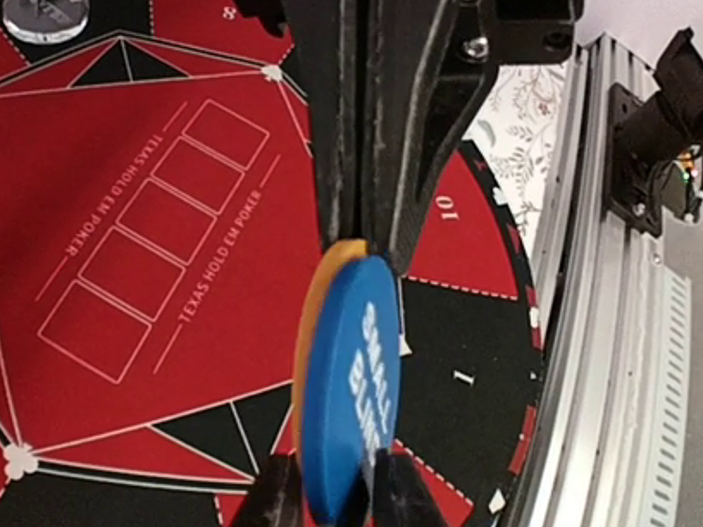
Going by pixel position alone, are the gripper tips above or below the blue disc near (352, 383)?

below

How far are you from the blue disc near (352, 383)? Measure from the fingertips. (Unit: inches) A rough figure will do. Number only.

1

